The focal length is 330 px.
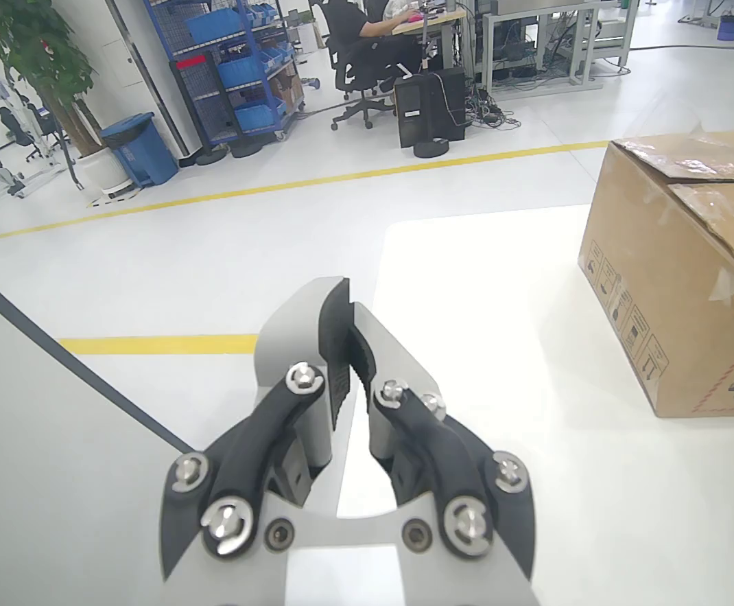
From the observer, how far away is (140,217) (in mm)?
2444

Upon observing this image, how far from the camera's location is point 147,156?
2724 mm

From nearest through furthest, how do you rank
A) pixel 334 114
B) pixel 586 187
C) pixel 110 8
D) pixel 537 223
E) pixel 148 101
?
pixel 537 223 → pixel 586 187 → pixel 110 8 → pixel 148 101 → pixel 334 114

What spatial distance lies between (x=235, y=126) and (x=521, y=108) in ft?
8.326

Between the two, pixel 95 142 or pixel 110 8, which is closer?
pixel 110 8

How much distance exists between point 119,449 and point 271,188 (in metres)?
2.253

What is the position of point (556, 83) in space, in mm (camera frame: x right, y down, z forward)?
(1767, -2038, 2991)

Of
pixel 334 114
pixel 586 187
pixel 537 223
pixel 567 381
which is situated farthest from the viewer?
pixel 334 114

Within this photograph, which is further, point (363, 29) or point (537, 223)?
point (363, 29)

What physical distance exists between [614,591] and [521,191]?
6.215ft

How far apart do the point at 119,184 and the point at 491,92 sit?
3588 millimetres

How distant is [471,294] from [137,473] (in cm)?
52.7

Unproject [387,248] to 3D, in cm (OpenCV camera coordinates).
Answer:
(3.5, -9.2, 56.3)

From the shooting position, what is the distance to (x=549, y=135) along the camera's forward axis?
2.227 metres

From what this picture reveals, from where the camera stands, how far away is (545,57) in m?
3.256

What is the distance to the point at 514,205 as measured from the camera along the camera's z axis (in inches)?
67.24

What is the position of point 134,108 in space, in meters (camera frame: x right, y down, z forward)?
(-2.015, -1.693, 2.693)

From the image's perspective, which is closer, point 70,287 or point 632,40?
point 70,287

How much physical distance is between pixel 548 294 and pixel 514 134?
2403 millimetres

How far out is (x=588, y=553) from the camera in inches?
9.05

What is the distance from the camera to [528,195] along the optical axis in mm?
1748

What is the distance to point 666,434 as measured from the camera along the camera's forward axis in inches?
10.89

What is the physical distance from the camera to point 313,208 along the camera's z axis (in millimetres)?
2057
